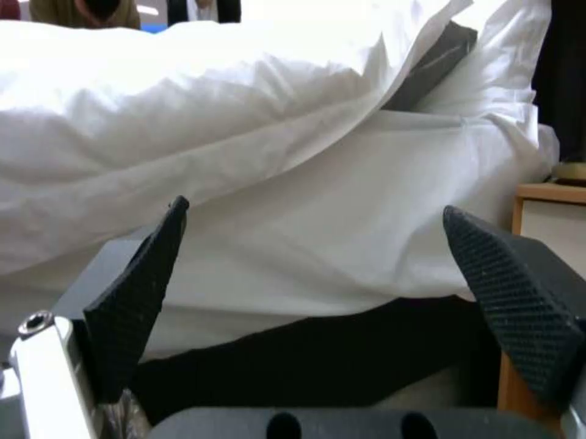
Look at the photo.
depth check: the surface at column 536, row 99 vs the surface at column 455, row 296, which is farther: The surface at column 536, row 99
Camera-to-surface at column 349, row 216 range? 29.6 cm
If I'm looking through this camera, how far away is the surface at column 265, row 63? 23.1 cm
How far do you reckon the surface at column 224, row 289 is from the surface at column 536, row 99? 62.8 cm
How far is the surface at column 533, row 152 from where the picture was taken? 43.4 cm
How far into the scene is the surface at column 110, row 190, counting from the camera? 18.6 cm
